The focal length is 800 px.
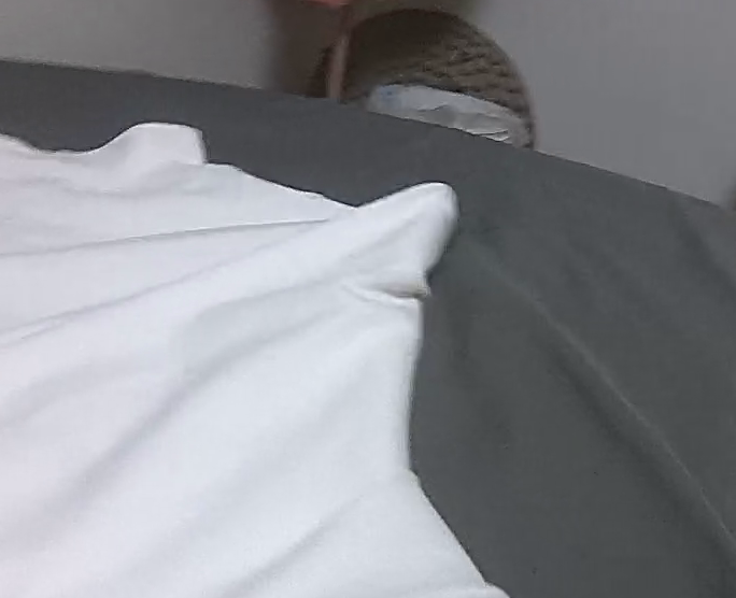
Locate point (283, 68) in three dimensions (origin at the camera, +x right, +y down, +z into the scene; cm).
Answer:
(-18.7, -48.8, 164.4)

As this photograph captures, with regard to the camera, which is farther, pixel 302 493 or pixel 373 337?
pixel 373 337

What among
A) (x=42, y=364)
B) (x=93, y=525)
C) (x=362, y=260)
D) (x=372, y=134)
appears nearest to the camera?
(x=93, y=525)

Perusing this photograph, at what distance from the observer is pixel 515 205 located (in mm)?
356

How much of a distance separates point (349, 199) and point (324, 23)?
1.322m

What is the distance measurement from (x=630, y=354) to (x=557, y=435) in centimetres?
5.5

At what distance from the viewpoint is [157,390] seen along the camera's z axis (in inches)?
8.11

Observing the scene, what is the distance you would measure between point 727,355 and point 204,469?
18.4 centimetres

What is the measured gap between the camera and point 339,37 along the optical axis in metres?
1.465

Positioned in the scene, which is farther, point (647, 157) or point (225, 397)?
point (647, 157)

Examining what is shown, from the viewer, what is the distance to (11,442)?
0.606 feet

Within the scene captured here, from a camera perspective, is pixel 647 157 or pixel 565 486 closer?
pixel 565 486

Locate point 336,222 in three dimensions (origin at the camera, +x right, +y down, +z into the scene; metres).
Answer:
(-0.011, -0.027, 0.280)

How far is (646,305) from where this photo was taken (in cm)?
28.6

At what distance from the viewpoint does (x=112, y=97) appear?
473 millimetres

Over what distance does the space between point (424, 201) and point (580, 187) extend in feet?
0.407

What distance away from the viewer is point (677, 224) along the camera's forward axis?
363 mm

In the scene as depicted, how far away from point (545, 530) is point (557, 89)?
58.95 inches

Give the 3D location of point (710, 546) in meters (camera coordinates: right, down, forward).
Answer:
(0.085, 0.060, 0.179)

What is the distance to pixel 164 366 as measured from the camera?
8.46 inches

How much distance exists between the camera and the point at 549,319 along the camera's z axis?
0.270 meters

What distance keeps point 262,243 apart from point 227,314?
0.149 ft

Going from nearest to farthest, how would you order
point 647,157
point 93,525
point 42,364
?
point 93,525
point 42,364
point 647,157
